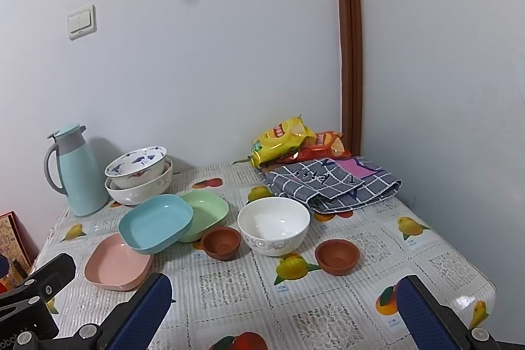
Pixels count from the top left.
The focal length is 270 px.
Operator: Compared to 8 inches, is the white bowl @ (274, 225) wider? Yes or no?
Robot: no
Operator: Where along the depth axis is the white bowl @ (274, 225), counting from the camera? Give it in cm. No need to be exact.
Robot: From the lens, the white bowl @ (274, 225) is about 49 centimetres away.
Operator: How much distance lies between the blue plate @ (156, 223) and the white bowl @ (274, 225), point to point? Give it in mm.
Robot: The straight-line distance between the blue plate @ (156, 223) and the white bowl @ (274, 225) is 230 millimetres.
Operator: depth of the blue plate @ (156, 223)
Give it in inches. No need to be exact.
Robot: The blue plate @ (156, 223) is at a depth of 18 inches.
